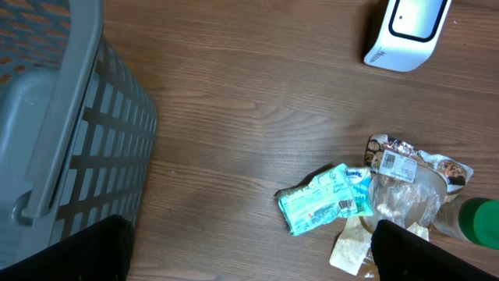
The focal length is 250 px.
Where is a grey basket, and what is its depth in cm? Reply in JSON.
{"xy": [66, 123], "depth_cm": 14.4}
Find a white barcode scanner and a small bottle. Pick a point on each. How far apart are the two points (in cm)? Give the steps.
White barcode scanner: at (402, 41), depth ≈ 37.8 cm
Small bottle: at (466, 218), depth ≈ 35.2 cm
Difference in the image plane ≈ 26.9 cm
Depth difference = 37.8 − 35.2 = 2.6 cm
Straight-line distance = √(difference in the image plane² + depth difference²) = √(26.9² + 2.6²) = 27.0 cm
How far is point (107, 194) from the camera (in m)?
0.249
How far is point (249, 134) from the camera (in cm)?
42.2
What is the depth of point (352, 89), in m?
0.435
